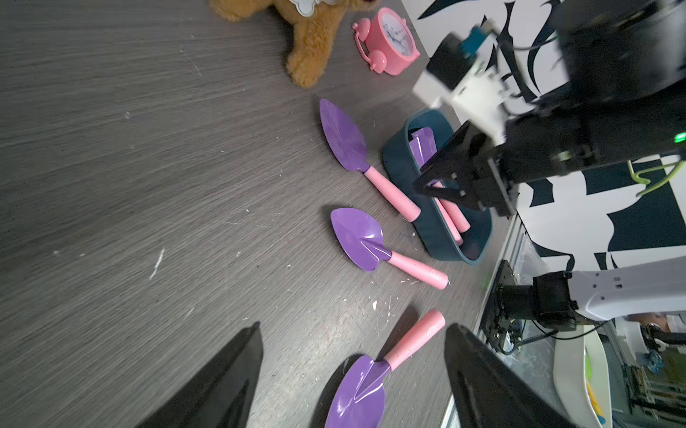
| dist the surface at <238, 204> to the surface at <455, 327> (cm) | 22.4 |
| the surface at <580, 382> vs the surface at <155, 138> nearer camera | surface at <155, 138> |
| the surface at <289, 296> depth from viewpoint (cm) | 25.4 |
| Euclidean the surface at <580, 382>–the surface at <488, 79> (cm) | 69.7 |
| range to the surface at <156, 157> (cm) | 21.3 |
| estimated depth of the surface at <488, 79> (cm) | 20.2 |
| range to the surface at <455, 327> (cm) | 8.7 |
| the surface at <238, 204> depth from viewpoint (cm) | 24.6 |
